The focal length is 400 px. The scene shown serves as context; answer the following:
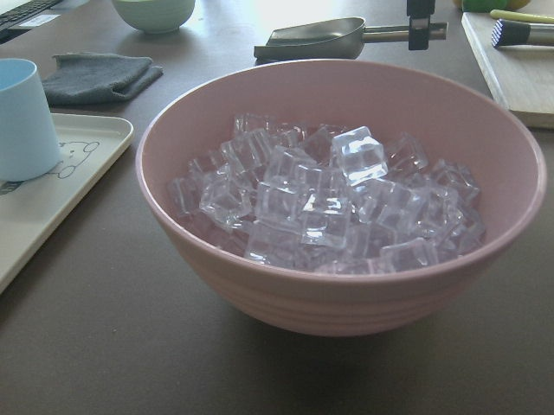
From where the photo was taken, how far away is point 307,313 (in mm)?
156

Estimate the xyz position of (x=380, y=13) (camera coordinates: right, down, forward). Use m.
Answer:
(0.175, -0.335, 0.684)

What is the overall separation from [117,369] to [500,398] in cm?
19.9

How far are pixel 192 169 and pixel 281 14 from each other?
0.566m

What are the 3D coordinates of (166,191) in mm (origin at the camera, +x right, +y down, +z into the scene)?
(-61, -10, 222)

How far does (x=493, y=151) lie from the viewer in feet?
0.746

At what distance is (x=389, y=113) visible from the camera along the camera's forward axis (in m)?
0.279

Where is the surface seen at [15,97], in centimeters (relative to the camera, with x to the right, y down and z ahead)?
(-19.9, -8.5, 30.4)

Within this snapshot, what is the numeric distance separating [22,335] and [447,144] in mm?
287

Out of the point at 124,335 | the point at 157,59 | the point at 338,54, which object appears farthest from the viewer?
the point at 157,59

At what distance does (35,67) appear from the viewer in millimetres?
325

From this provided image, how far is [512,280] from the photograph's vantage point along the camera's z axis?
25.3 cm

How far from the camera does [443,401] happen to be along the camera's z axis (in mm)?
199

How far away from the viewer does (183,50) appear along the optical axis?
1.922 ft

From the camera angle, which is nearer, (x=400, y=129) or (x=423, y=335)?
(x=423, y=335)

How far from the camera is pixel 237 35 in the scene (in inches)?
24.64

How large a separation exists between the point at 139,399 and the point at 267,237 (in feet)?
0.348

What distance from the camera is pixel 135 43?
61.6cm

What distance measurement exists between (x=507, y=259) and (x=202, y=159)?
0.209 meters

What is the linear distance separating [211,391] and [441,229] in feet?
0.468

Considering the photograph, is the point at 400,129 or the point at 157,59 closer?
the point at 400,129

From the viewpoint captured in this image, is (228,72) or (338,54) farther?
(228,72)

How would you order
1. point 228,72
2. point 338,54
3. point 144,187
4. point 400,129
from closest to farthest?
point 144,187, point 400,129, point 338,54, point 228,72
